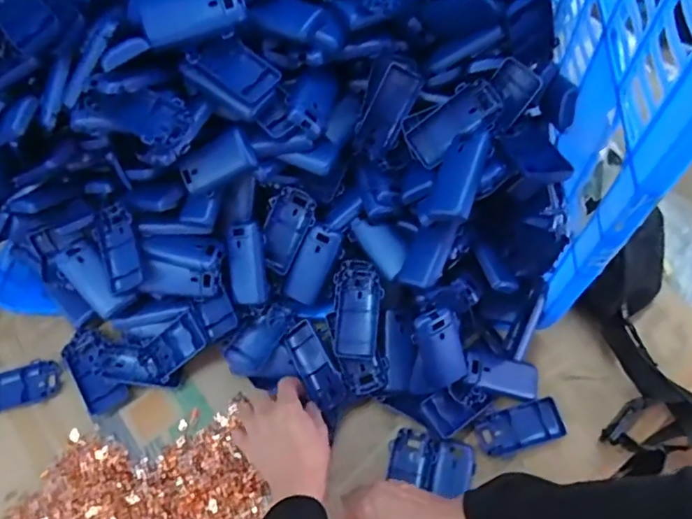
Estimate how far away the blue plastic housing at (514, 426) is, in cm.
57.5
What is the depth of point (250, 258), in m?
0.56
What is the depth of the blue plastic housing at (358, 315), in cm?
57.1
